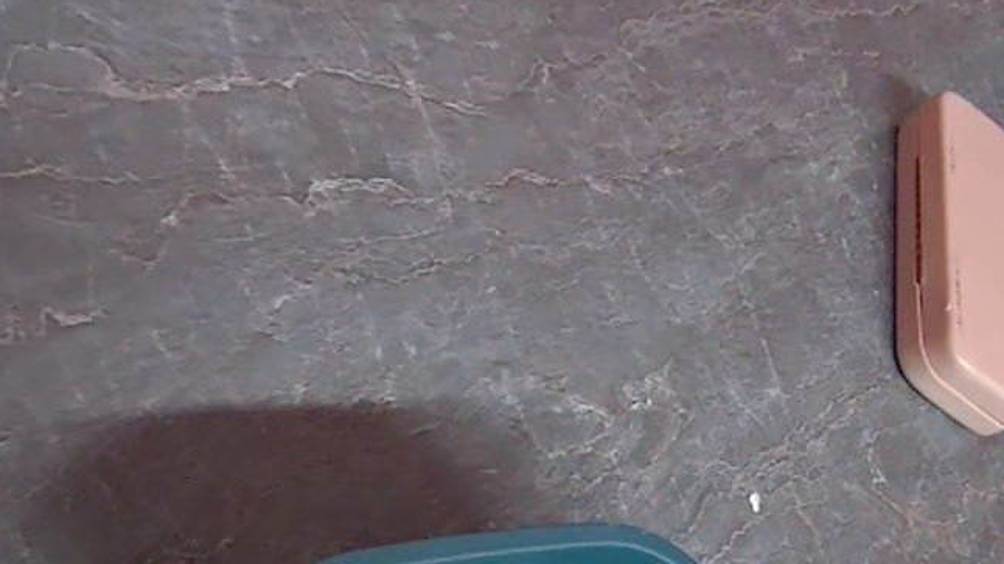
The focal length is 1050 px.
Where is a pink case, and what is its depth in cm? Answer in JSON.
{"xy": [972, 353], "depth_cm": 46.3}
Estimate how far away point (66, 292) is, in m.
0.281
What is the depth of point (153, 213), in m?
0.303
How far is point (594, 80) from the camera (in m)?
0.432
